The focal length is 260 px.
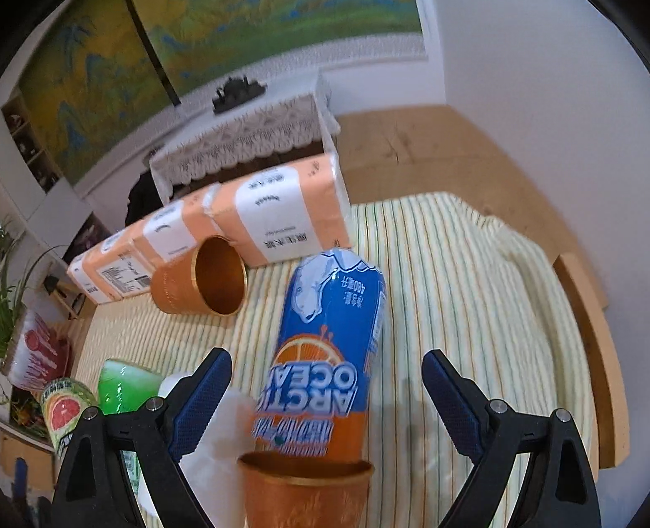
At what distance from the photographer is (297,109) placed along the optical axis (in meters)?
0.727

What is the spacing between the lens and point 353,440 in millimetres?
103

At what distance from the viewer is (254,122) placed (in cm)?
75.5

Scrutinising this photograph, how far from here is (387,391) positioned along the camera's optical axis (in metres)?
0.157

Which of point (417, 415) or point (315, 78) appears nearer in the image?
point (417, 415)

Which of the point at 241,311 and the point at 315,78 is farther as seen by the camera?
the point at 315,78

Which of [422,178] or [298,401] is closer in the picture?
[298,401]

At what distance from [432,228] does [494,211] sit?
560 millimetres

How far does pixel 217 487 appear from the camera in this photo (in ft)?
0.303

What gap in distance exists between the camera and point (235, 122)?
752 millimetres

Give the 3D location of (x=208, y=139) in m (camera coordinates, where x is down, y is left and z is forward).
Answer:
(-0.459, 0.420, 0.789)

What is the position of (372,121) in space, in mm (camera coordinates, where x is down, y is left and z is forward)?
(-766, -250, 1209)

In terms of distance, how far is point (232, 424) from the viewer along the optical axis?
0.393 ft

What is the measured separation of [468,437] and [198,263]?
0.223m

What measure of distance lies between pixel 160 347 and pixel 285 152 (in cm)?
80.5

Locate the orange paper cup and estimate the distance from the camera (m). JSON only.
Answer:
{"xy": [304, 499], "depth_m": 0.074}

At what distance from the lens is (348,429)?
10.4cm

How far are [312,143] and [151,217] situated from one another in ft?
2.391
